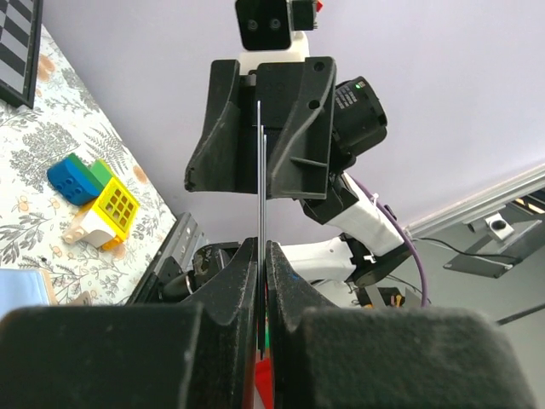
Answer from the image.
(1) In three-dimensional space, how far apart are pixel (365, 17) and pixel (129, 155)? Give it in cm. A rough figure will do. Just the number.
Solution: 53
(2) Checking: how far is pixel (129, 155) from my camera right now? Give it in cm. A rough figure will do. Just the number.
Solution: 67
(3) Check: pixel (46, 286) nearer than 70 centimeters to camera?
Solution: Yes
